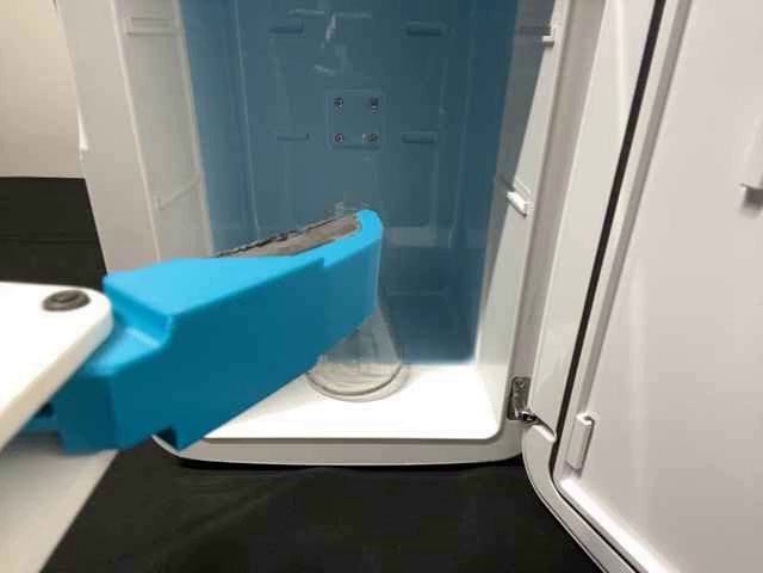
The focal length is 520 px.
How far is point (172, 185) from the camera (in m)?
0.306
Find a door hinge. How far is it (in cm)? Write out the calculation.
Pixel: (520, 412)
Edge pixels: (523, 376), (523, 421)
Size in the image = 421 - 376 = 45 px
Actual size ≈ 2.8 cm
Depth = focal length × actual size / size in the image = 520 × 2.8 / 45 = 32.4 cm
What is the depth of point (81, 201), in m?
0.854
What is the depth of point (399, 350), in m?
0.405
